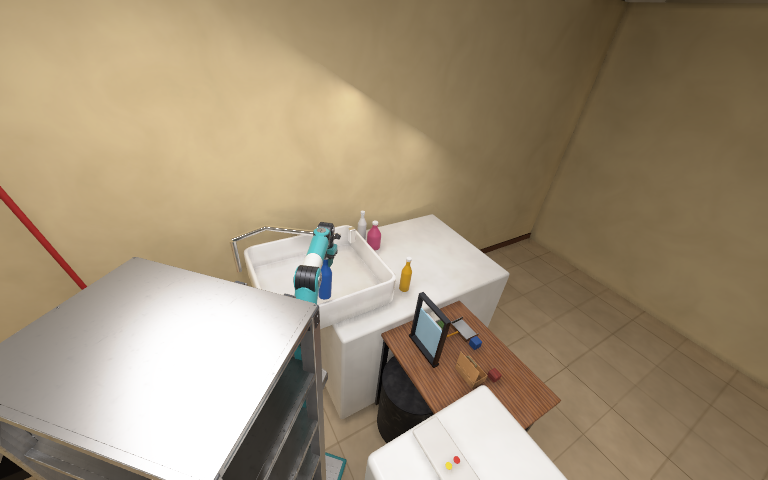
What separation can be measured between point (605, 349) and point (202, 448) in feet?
10.91

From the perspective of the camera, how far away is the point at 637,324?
3.11 meters

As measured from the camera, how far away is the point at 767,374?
102.63 inches

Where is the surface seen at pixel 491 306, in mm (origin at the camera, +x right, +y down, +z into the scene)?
(817, 506, 2380)

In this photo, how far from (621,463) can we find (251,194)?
297.7cm

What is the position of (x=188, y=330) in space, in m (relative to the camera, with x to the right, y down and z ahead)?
(-0.410, 0.190, 0.656)

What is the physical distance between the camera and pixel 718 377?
8.783ft

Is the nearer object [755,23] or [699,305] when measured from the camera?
[755,23]

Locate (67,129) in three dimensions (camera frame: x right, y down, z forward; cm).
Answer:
(-142.2, -49.7, 140.6)

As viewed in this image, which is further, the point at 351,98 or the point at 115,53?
the point at 351,98

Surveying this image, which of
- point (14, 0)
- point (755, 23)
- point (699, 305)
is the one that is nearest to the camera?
point (14, 0)

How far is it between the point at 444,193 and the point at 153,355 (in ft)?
8.61

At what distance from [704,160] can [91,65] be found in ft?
13.66

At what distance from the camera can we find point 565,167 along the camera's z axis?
3.65m

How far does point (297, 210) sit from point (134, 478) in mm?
1745

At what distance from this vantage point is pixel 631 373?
2632 mm

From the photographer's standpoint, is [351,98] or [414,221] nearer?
[351,98]

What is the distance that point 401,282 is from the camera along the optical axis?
1.95 metres

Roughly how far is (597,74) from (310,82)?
9.861 ft

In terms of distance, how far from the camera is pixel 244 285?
2.552 ft

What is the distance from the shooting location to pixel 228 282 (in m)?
0.78

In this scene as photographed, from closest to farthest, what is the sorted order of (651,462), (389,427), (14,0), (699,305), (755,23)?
(14,0) → (389,427) → (651,462) → (755,23) → (699,305)

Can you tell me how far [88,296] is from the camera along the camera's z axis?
0.70m
